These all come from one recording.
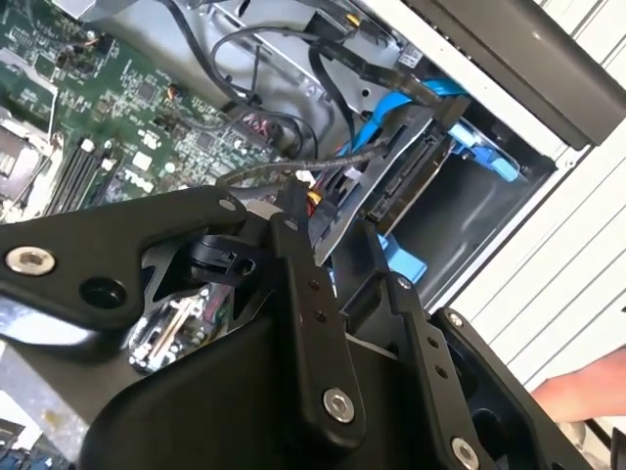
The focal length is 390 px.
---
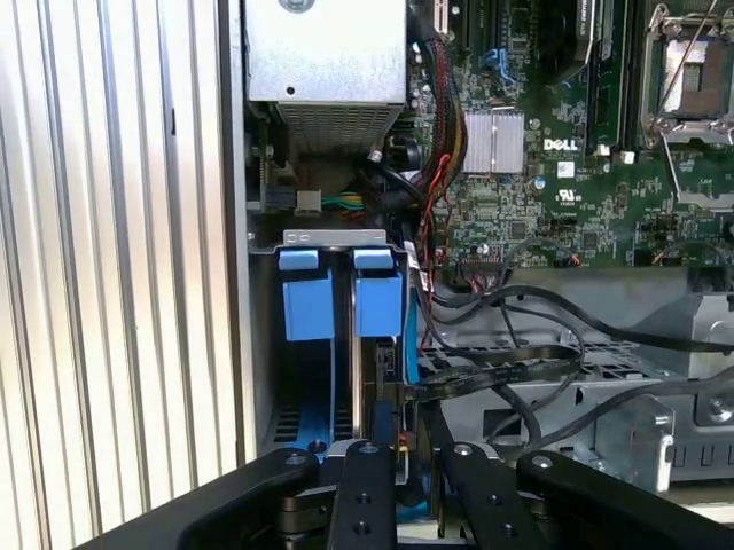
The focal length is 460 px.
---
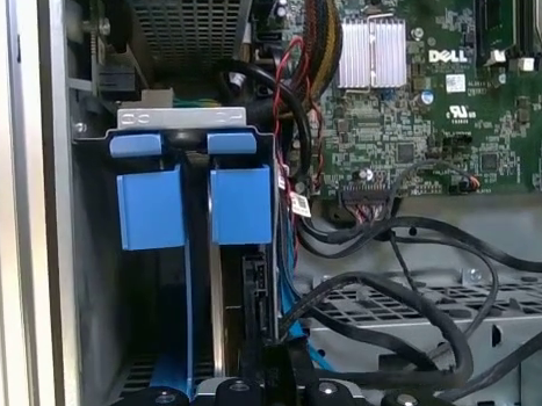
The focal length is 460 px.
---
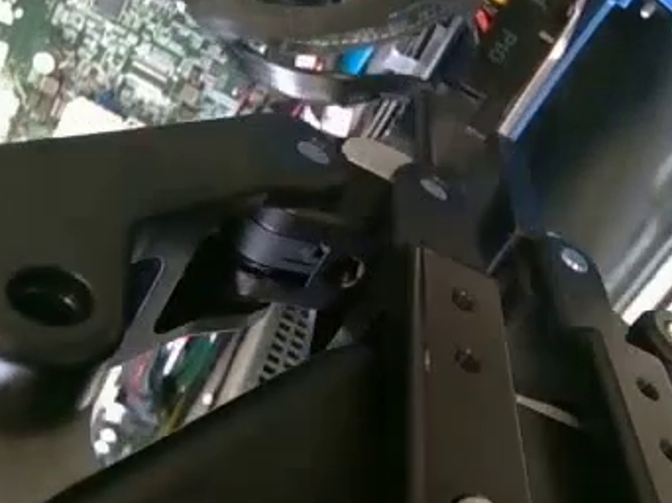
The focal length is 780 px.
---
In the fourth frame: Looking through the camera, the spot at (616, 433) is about 84 mm away.
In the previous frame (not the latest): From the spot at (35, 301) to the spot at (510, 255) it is 331 mm.
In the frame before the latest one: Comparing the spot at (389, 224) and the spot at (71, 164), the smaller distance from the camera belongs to the spot at (71, 164).
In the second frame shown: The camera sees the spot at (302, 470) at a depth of 98 mm.
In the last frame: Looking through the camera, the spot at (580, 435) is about 91 mm away.
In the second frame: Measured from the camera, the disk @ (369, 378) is 211 mm away.
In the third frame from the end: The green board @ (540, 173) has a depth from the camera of 340 mm.
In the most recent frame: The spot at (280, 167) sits 106 mm from the camera.
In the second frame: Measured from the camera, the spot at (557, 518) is 90 mm away.
